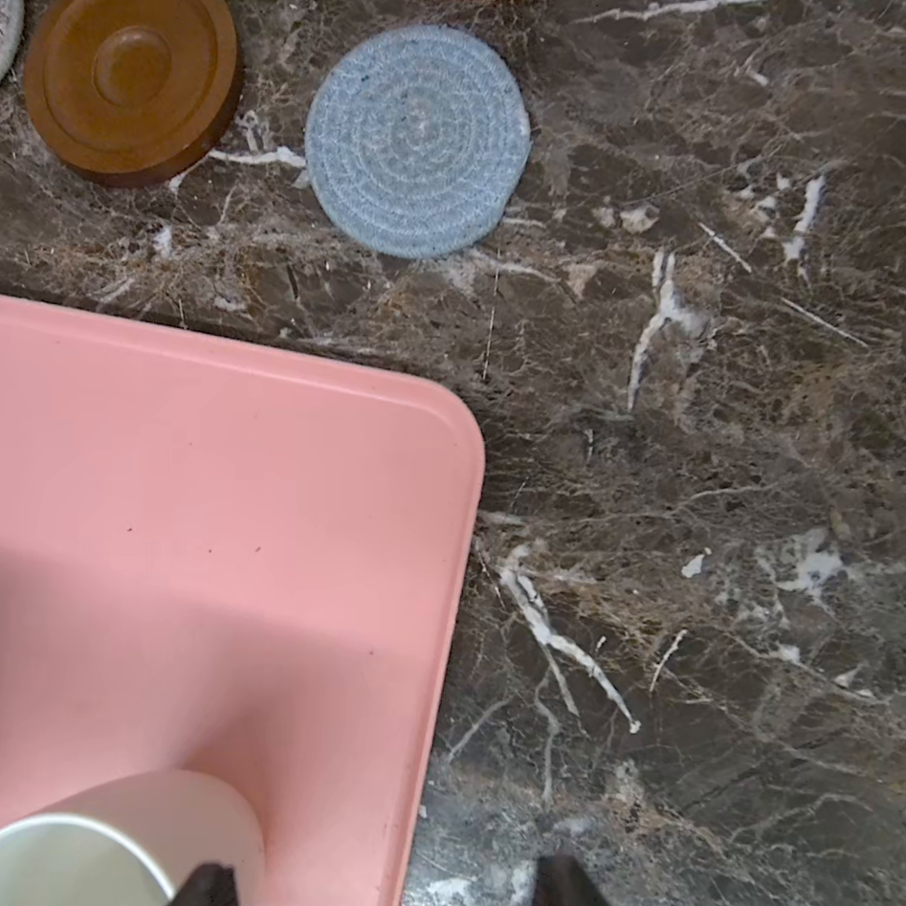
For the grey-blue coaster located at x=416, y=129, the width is 104mm.
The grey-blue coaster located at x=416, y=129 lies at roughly 299mm from the camera.
